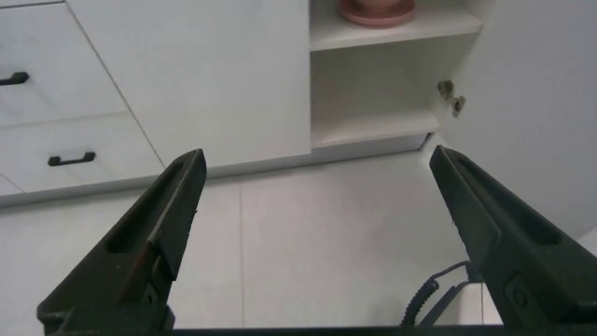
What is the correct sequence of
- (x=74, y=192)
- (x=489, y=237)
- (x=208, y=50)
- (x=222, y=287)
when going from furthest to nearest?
(x=74, y=192) → (x=222, y=287) → (x=208, y=50) → (x=489, y=237)

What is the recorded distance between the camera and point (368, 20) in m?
0.63

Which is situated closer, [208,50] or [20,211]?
[208,50]

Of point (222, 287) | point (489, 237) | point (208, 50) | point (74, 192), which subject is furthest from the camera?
point (74, 192)

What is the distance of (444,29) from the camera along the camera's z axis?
24.95 inches

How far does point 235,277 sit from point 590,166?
74.3 centimetres

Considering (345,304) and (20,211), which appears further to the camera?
(20,211)

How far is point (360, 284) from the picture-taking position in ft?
2.43

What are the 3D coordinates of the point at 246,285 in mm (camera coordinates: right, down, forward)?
(-118, 272, 745)

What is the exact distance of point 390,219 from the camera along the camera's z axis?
852 mm

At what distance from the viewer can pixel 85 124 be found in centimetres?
67.1

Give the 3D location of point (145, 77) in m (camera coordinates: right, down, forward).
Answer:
(-0.300, -0.191, 0.610)

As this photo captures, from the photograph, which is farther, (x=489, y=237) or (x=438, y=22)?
(x=438, y=22)

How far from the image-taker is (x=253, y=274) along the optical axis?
762 millimetres

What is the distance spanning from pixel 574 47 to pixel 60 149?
104.3cm

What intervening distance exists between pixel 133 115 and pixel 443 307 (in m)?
0.71

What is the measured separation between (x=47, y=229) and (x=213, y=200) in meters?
0.47

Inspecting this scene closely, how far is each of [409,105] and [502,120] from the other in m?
0.31

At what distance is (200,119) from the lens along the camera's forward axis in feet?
2.33

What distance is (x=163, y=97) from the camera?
2.133ft

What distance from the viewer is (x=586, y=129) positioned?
19.47 inches

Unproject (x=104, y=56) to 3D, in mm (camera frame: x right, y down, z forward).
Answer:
(-355, -217, 563)

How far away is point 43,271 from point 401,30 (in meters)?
1.04
